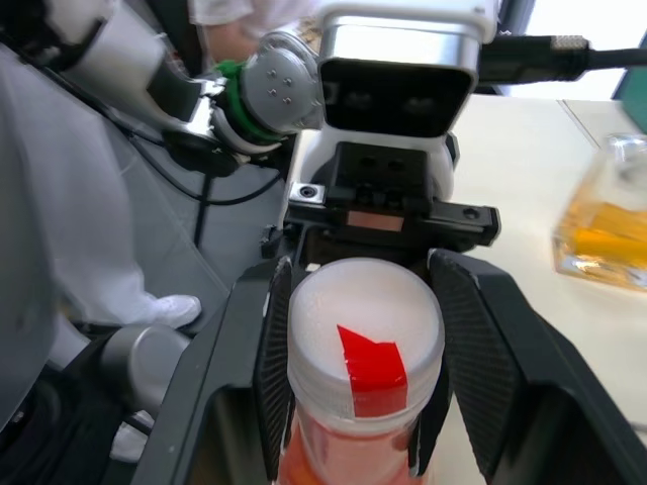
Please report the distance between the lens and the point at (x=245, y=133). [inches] 10.9in.
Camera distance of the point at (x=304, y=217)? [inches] 5.3in.
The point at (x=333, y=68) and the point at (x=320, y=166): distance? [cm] 5.7cm.
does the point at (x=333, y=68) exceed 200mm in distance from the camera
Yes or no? No.
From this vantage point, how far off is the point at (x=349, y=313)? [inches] 3.6in.
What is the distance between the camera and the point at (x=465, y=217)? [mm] 132mm.
